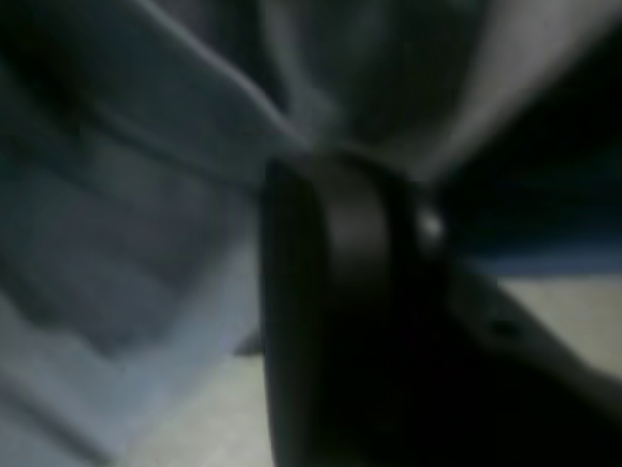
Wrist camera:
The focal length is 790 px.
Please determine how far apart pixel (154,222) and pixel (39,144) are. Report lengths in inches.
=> About 1.3 inches
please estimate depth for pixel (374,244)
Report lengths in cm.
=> About 8.7 centimeters
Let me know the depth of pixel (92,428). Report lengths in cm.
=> About 17.2 centimeters
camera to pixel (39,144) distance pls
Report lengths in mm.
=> About 150 millimeters
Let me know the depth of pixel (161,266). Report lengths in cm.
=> About 18.1 centimeters
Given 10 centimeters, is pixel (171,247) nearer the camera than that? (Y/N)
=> N
